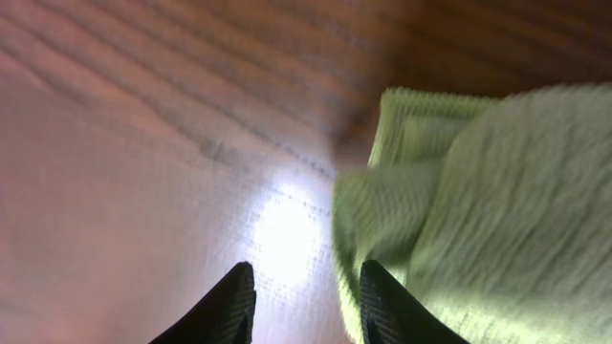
Please report the distance between the fingertips and the cloth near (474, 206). Round it. Say it as you would aloud.
Six centimetres.
